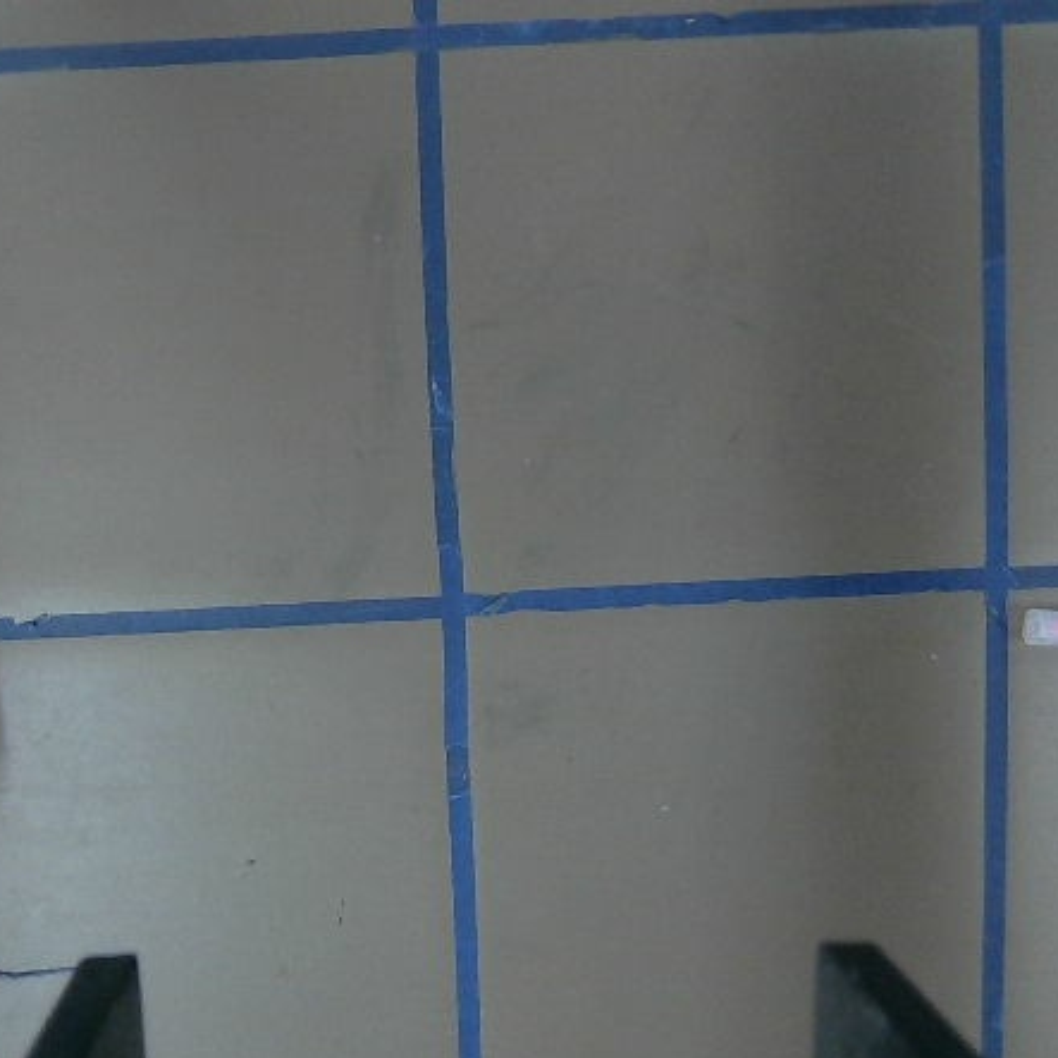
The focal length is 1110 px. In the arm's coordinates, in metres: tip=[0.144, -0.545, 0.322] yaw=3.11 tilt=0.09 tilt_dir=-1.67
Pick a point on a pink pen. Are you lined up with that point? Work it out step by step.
Pink pen: pixel (1044, 626)
Where the gripper would land: (415, 685)
Error right in the image ≈ 0.272 m
Error up in the image ≈ 0.021 m
Image right, in the arm's axes = (cos(yaw), sin(yaw)) = (cos(3.11), sin(3.11)) = (-1.000, 0.032)
Image up, in the arm's axes = (-sin(yaw), cos(yaw)) = (-0.032, -1.000)
Move = error right × image right + error up × image up = 0.272 × (-1.000, 0.032) + 0.021 × (-0.032, -1.000) = (-0.273, -0.012) m
Goal = tip + move = (0.144, -0.545) + (-0.273, -0.012) = (-0.129, -0.557) m
Length of the move = √((-0.273)² + (-0.012)²) = 0.273 m
Lined up (within 0.02 m)? 0.273 ≥ 0.02, so no
